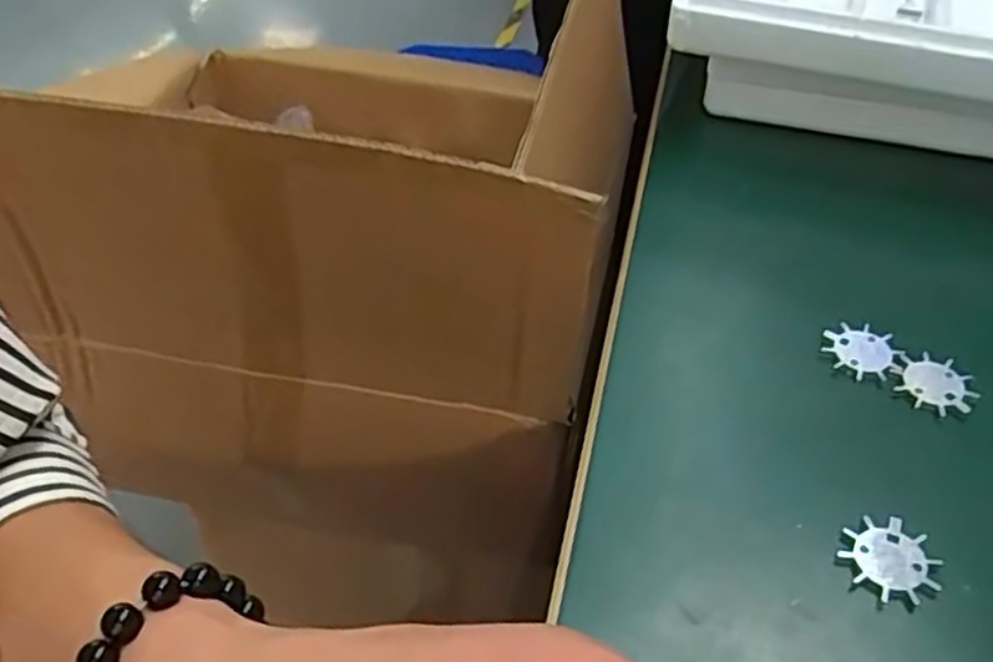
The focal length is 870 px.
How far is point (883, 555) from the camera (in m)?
0.366
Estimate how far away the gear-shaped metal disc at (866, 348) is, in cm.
45.6
